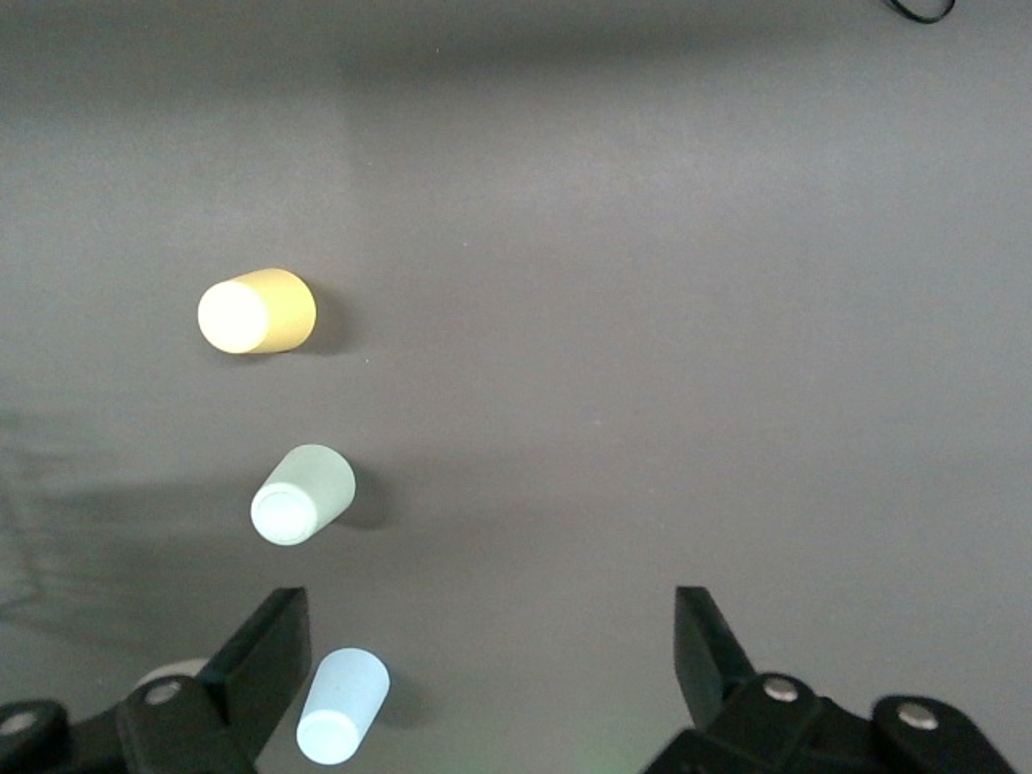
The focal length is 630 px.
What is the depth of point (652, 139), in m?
0.541
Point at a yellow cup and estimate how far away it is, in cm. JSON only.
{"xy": [255, 313], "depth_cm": 49.0}
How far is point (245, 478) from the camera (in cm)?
60.3
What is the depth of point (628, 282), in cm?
56.6
